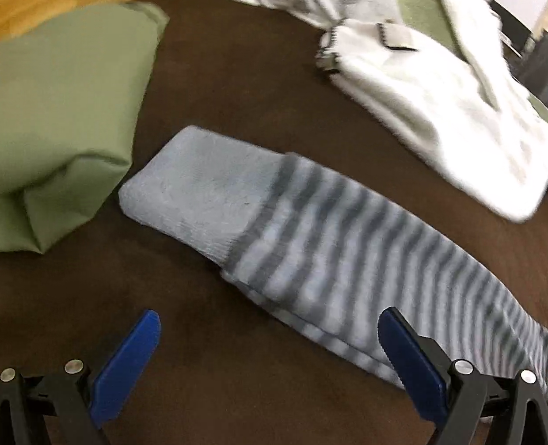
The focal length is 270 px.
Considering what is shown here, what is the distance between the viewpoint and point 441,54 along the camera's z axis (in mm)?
333

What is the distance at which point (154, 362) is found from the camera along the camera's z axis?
4.75 inches

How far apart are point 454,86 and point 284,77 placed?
0.30 m

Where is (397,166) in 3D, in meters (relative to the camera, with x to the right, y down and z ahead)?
(0.127, -0.058, 0.254)

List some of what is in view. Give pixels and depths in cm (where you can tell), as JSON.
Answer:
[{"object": "outstretched sleeve", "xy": [352, 251], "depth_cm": 17.4}, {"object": "folded green cloth", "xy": [29, 118]}]

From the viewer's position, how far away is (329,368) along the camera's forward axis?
0.14 m

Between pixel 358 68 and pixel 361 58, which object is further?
pixel 361 58

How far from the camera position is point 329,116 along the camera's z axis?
0.27 metres

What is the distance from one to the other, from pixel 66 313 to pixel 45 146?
0.10 meters

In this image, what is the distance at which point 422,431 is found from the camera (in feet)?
0.41

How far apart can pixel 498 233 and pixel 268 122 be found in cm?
30.7

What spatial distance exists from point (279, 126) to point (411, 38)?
0.33 meters

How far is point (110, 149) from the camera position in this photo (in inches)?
5.17

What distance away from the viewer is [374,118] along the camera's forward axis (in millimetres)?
287

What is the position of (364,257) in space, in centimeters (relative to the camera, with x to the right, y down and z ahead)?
(6.1, 2.3, 17.3)

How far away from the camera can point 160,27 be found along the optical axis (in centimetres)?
25.8

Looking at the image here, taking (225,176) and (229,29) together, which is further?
(229,29)

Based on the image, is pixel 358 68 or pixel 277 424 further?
pixel 358 68
